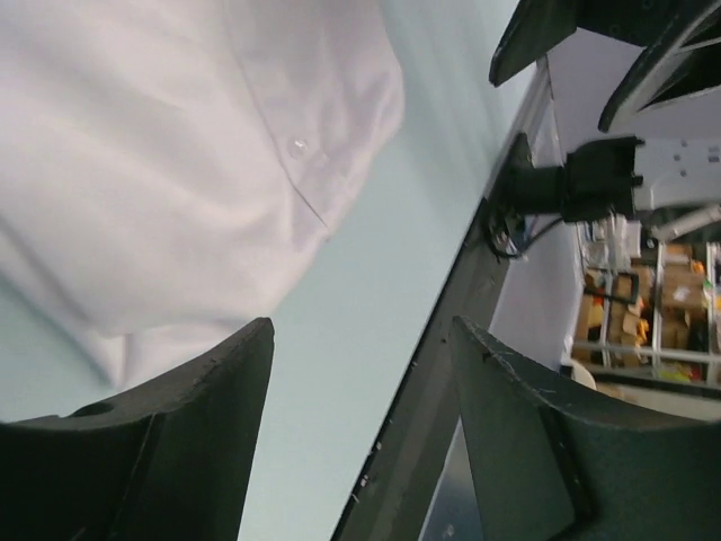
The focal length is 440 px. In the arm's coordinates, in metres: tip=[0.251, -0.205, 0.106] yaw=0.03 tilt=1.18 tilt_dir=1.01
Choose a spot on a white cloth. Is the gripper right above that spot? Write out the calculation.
White cloth: pixel (192, 141)
Going straight down, the gripper lands at: (230, 315)
Error right in the image ≈ -0.015 m
Error up in the image ≈ 0.072 m
Image right, in the arm's axes = (cos(yaw), sin(yaw)) = (cos(0.03), sin(0.03)) = (1.000, 0.030)
Image up, in the arm's axes = (-sin(yaw), cos(yaw)) = (-0.030, 1.000)
Move = error right * image right + error up * image up = -0.015 * (1.000, 0.030) + 0.072 * (-0.030, 1.000) = (-0.017, 0.072) m
Goal = tip + move = (0.251, -0.205) + (-0.017, 0.072) = (0.234, -0.133) m
Distance to move = sqrt((-0.017)^2 + 0.072^2) = 0.074 m
Lined up (within 0.02 m)? 0.074 >= 0.02, so no
